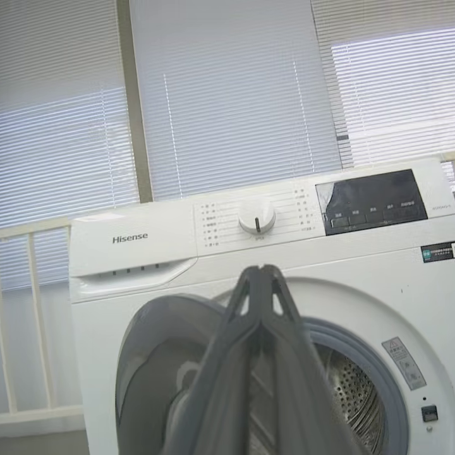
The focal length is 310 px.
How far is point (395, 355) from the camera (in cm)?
41.3
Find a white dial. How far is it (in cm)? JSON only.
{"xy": [256, 218], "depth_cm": 44.0}
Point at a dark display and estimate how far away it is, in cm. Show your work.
Position in the image: (370, 201)
Edge pixels: (323, 210), (420, 193)
Size in pixels = sqrt((420 - 323)^2 + (210 - 193)^2) = 98 px
Physical size: about 14.3 cm
Distance from the camera = focal length * physical size / size in pixels = 310 * 14.3 / 98 = 45.2 cm
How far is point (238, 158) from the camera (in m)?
1.38
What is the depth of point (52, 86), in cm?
144.1
